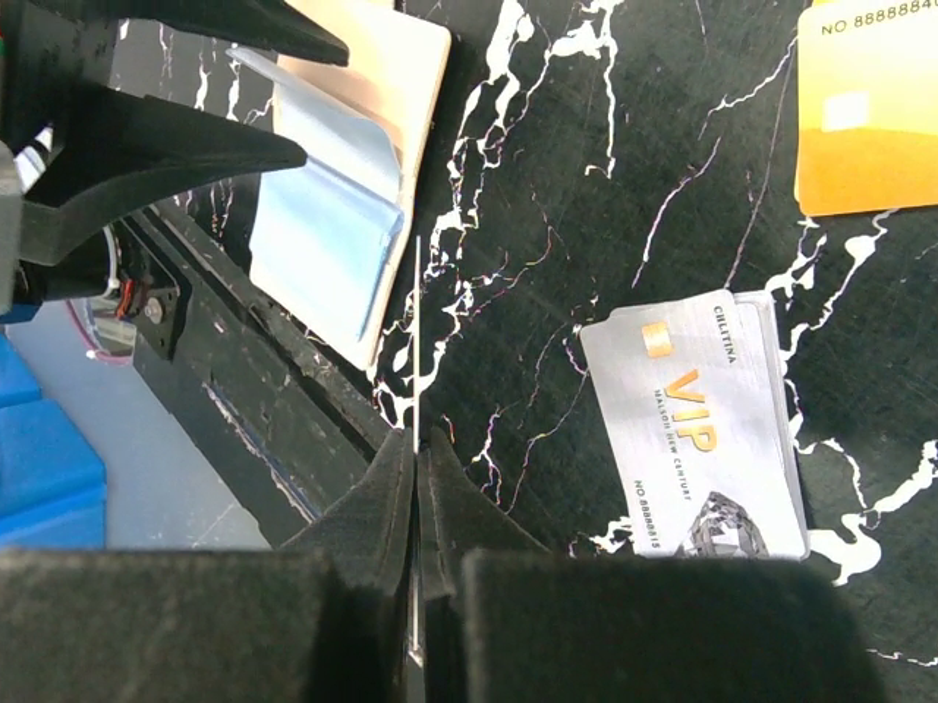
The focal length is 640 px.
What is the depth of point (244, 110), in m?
0.35
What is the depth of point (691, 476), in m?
0.21
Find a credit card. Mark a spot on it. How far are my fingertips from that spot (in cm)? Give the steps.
Where the fingertips would meet: pixel (416, 439), depth: about 14.9 cm
Credit card: pixel (676, 380), depth: about 20.8 cm
Forward = object depth - fingertip depth = 20.8 - 14.9 = 5.9 cm
Right of the fingertips: about 8.4 cm
Down from the fingertips: about -1.2 cm
Straight-line distance = sqrt(forward^2 + right^2 + down^2) = sqrt(5.9^2 + 8.4^2 + (-1.2)^2) = 10.3 cm
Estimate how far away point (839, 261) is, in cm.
18.1
